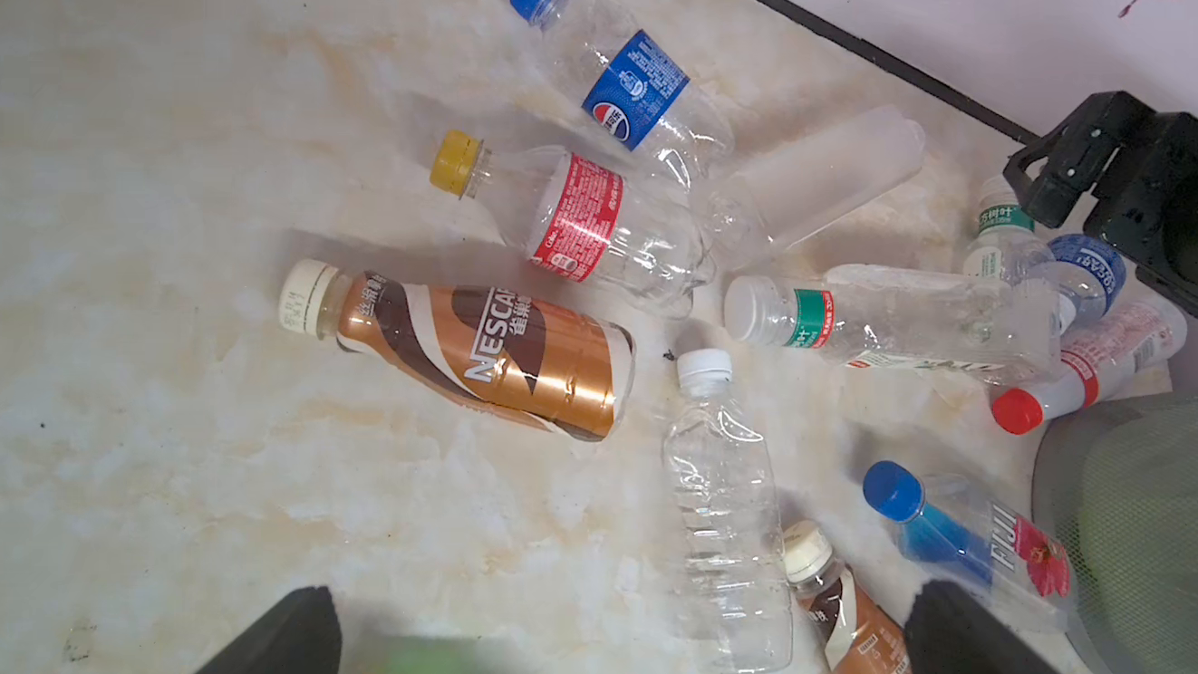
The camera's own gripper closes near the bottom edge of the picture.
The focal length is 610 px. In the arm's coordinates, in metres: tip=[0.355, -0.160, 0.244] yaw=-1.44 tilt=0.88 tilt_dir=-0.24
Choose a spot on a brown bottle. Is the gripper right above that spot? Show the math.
Brown bottle: at (527, 361)
Going straight down, the gripper lands at: (418, 543)
Gap right in the image: about 0.033 m
Gap up in the image: about 0.075 m
Image right, in the arm's axes = (cos(yaw), sin(yaw)) = (cos(-1.44), sin(-1.44)) = (0.130, -0.991)
Image up, in the arm's axes = (-sin(yaw), cos(yaw)) = (0.991, 0.130)
Move = gap right * image right + gap up * image up = 0.033 * (0.130, -0.991) + 0.075 * (0.991, 0.130) = (0.079, -0.023) m
New position = tip + move = (0.355, -0.160) + (0.079, -0.023) = (0.434, -0.183) m
Distance to move = sqrt(0.079^2 + (-0.023)^2) = 0.082 m
Lined up (within 0.02 m)? 0.082 >= 0.02, so no
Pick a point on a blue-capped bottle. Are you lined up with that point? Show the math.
Blue-capped bottle: at (600, 51)
Going straight down, the gripper lands at: (418, 543)
Gap right in the image: about 0.068 m
Gap up in the image: about 0.247 m
Image right, in the arm's axes = (cos(yaw), sin(yaw)) = (cos(-1.44), sin(-1.44)) = (0.130, -0.991)
Image up, in the arm's axes = (-sin(yaw), cos(yaw)) = (0.991, 0.130)
Move = gap right * image right + gap up * image up = 0.068 * (0.130, -0.991) + 0.247 * (0.991, 0.130) = (0.254, -0.035) m
New position = tip + move = (0.355, -0.160) + (0.254, -0.035) = (0.609, -0.195) m
Distance to move = sqrt(0.254^2 + (-0.035)^2) = 0.256 m
Lined up (within 0.02 m)? 0.256 >= 0.02, so no
